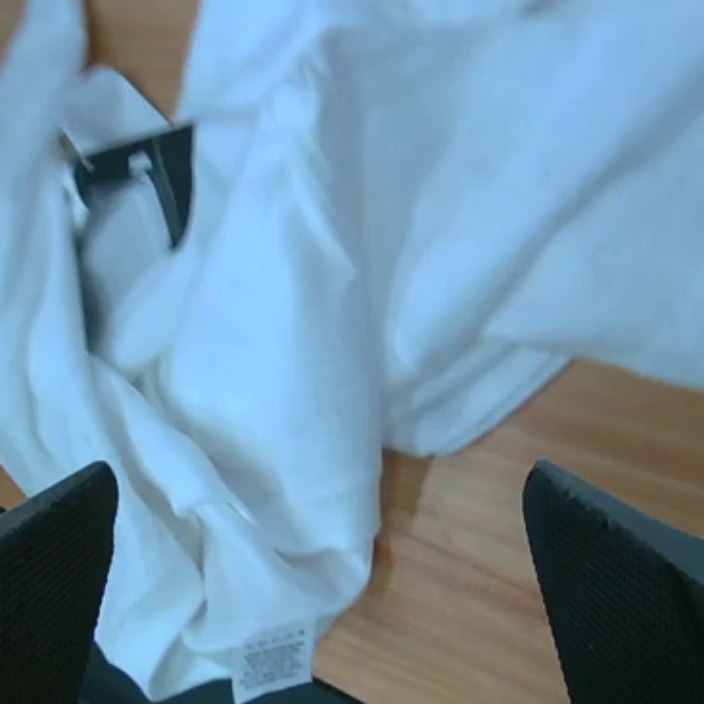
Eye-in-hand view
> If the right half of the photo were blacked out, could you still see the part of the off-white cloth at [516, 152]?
no
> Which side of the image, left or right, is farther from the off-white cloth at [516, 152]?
left
